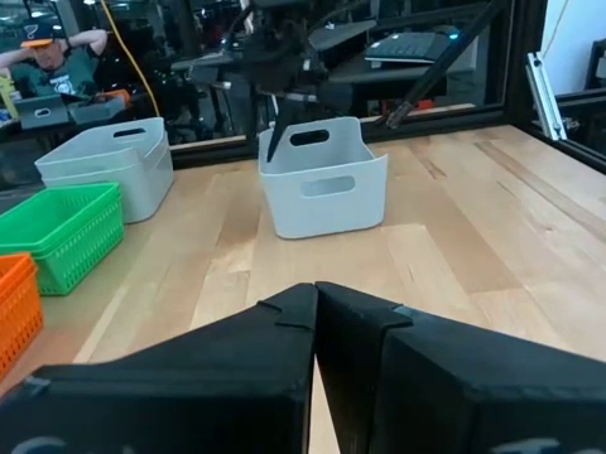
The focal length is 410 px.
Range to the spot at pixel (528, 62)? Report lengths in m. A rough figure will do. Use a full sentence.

Along the camera's viewing axis, the spot at pixel (528, 62) is 0.65 m out.

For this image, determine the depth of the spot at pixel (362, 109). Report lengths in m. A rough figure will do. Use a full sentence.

From the lens, the spot at pixel (362, 109) is about 0.90 m away.

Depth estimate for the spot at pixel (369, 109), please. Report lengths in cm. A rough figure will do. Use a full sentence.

The spot at pixel (369, 109) lies at roughly 90 cm from the camera.

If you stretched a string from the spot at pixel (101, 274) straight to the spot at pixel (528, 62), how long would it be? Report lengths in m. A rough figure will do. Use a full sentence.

The 3D distance between the spot at pixel (101, 274) and the spot at pixel (528, 62) comes to 0.69 m.

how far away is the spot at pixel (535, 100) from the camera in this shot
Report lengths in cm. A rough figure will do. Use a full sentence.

Along the camera's viewing axis, the spot at pixel (535, 100) is 64 cm out.

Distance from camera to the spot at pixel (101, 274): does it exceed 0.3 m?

yep

